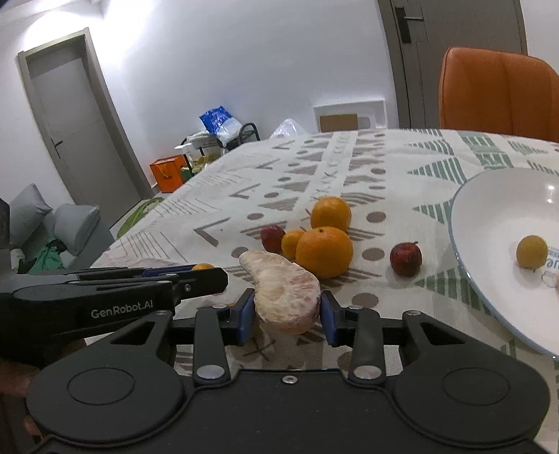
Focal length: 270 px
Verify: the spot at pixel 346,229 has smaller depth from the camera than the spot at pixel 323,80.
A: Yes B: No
A
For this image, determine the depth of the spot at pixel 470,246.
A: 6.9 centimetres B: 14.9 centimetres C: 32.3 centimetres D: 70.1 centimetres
B
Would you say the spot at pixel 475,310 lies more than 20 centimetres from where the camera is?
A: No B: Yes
A
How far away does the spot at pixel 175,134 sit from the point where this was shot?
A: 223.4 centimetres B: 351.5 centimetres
A
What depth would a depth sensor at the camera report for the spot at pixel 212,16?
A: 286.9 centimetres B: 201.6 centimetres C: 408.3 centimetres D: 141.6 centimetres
D
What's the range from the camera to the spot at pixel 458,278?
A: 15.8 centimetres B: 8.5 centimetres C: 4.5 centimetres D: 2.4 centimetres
A
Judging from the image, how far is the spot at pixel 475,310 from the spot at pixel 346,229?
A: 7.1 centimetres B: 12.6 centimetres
B
